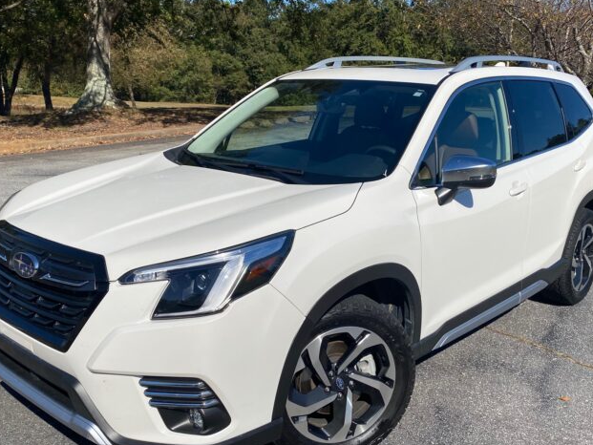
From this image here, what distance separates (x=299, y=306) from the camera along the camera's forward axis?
2601 mm

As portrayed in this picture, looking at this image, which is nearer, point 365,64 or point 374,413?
point 374,413

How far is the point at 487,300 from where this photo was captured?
12.4 ft

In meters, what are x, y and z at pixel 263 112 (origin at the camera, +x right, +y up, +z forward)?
(-0.22, 0.73, 4.34)

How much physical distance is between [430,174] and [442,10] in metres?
13.7

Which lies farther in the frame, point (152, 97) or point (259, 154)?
point (152, 97)

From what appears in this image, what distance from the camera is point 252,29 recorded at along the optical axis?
169ft

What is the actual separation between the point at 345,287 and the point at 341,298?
91 mm

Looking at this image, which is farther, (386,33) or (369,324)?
(386,33)

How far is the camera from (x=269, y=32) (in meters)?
51.9

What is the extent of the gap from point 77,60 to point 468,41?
21968 mm

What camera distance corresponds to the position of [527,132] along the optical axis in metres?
4.17

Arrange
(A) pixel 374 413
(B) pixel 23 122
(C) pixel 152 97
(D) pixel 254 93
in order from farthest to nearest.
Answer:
(C) pixel 152 97 → (B) pixel 23 122 → (D) pixel 254 93 → (A) pixel 374 413

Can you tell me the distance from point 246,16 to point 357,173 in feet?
147

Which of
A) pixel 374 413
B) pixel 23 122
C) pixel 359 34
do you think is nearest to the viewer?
pixel 374 413

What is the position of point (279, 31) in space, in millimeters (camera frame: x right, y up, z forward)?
(-1252, 14169, 48451)

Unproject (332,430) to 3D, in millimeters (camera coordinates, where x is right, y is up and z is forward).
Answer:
(166, -947, 2973)

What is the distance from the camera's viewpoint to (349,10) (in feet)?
137

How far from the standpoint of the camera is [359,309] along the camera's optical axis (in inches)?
114

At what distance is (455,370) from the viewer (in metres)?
3.97

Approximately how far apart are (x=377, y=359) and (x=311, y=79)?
2.04m

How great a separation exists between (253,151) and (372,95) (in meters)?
0.78

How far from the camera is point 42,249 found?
2.72 m
